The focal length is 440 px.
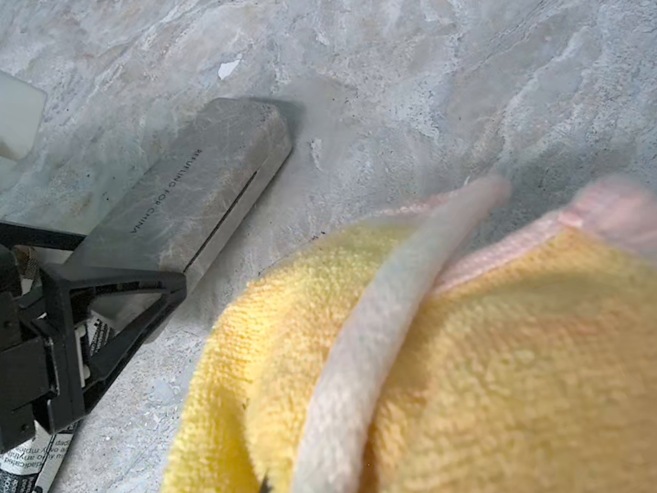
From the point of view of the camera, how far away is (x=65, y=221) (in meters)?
0.379

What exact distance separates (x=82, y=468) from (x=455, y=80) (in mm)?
349

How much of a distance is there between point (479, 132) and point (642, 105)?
0.285 feet

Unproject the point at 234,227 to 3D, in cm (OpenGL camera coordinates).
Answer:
(-6.4, 1.3, -29.8)

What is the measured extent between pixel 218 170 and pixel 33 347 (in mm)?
147

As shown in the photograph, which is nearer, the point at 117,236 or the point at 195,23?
the point at 117,236

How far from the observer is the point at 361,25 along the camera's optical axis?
340 millimetres

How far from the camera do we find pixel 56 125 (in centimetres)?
42.6

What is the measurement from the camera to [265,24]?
1.225 ft

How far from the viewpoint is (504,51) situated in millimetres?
296

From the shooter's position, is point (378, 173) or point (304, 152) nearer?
point (378, 173)

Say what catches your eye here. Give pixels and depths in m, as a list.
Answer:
- eyeglass case (217, 170): 0.289 m

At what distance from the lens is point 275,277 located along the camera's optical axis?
11.7 centimetres

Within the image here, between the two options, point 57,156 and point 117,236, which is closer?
point 117,236

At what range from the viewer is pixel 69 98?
1.419 feet

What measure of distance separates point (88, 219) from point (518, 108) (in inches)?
13.36

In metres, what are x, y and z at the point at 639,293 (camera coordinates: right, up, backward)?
(0.062, -0.009, -0.091)

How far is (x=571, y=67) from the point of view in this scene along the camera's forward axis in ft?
0.912
